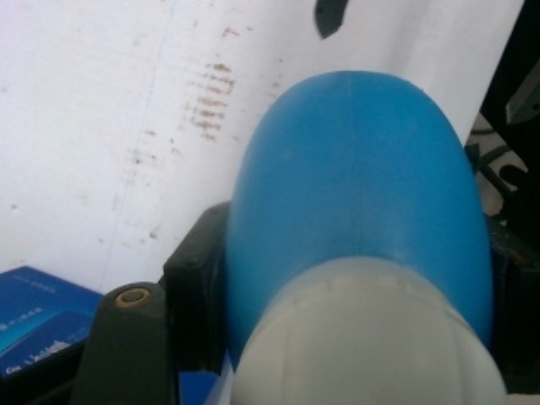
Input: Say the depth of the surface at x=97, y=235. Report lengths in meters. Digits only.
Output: 0.402
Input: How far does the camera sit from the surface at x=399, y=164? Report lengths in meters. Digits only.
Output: 0.071
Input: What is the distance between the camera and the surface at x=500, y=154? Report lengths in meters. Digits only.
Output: 0.839
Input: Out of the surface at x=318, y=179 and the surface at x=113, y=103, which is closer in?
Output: surface at x=318, y=179
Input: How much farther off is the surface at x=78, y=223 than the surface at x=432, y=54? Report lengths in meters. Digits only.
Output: 0.084
